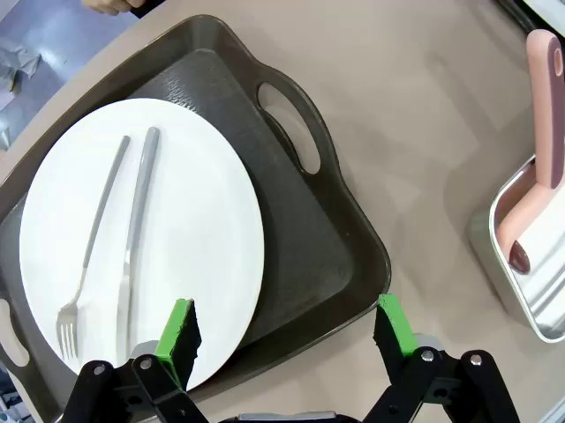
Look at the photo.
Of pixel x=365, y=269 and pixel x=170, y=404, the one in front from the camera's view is pixel x=170, y=404.
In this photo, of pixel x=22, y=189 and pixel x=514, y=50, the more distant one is pixel x=22, y=189.
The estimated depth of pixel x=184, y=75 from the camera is 10.5 in.
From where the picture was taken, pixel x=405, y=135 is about 9.4 in away.
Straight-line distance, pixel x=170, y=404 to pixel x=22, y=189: 13.2 in.
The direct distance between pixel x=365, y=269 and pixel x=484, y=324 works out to 4.6 in.
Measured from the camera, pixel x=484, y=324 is 8.4 in away.
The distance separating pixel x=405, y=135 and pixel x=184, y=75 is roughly 7.9 in.
